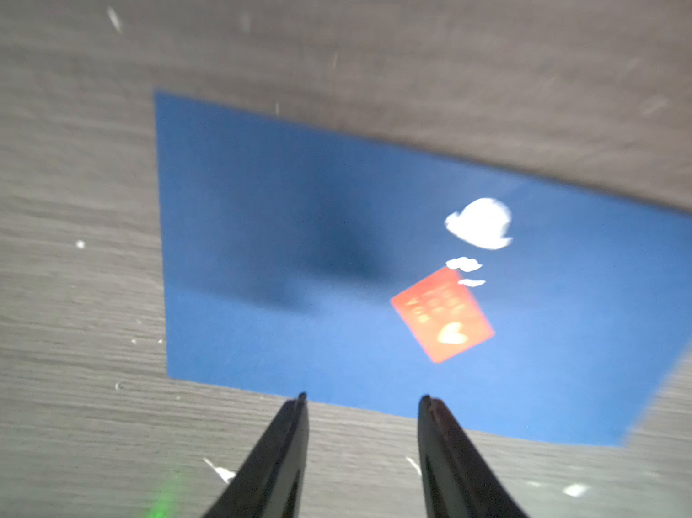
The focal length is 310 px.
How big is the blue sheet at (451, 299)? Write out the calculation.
Real size ~ 21.7 cm
Edges: (162, 233), (683, 352)
Apparent size = sqrt((683 - 162)**2 + (352 - 233)**2) = 534 px
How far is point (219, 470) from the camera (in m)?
0.156
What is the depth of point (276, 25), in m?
0.088
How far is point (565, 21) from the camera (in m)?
0.088
